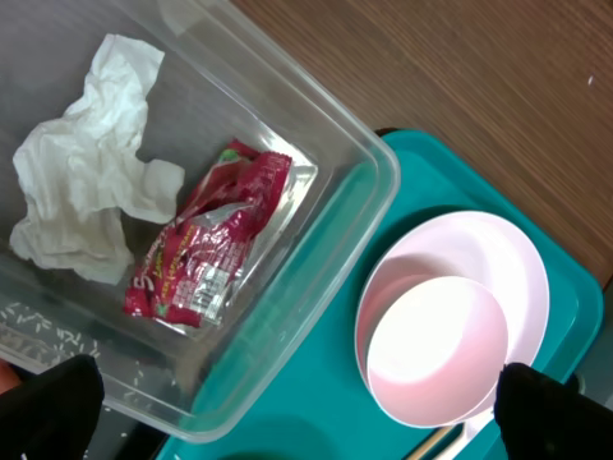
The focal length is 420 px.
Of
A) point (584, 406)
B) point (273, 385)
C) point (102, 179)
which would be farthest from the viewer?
point (273, 385)

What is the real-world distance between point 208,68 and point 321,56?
82mm

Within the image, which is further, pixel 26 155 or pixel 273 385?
pixel 273 385

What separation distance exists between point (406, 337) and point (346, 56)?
0.23m

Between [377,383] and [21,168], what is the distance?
11.27 inches

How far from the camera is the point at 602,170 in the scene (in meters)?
0.39

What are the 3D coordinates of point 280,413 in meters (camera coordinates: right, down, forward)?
(-0.021, 0.149, 0.335)

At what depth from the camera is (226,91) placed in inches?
11.03

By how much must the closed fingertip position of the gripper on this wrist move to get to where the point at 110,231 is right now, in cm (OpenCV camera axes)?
(-11.9, -3.3, 15.8)

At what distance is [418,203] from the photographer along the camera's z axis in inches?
13.31

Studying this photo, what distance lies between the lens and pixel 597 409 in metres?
0.07

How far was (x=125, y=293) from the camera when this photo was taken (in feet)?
0.85

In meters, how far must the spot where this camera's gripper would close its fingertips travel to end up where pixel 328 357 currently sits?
0.25

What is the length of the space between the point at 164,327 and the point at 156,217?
3.29 inches

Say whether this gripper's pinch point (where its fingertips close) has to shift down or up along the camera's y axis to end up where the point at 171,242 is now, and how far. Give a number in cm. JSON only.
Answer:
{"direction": "up", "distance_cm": 2.7}

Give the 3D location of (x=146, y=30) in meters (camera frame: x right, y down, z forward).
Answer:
(-0.102, -0.128, 0.262)

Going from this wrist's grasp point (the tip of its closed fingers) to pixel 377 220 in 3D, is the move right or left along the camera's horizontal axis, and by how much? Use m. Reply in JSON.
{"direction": "right", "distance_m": 0.039}

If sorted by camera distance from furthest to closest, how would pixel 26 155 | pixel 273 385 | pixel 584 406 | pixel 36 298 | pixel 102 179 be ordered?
pixel 273 385 > pixel 36 298 > pixel 102 179 > pixel 26 155 > pixel 584 406

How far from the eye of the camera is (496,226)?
1.110 ft

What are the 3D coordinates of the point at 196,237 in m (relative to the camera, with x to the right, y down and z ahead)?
(-0.067, 0.004, 0.249)

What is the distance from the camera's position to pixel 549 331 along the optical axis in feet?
1.31

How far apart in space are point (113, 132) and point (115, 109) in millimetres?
14

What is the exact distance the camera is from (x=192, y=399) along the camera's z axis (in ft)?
0.99

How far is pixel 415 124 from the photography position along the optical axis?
0.33 metres

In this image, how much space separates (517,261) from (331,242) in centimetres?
17.4

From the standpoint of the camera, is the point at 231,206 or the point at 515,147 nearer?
the point at 231,206
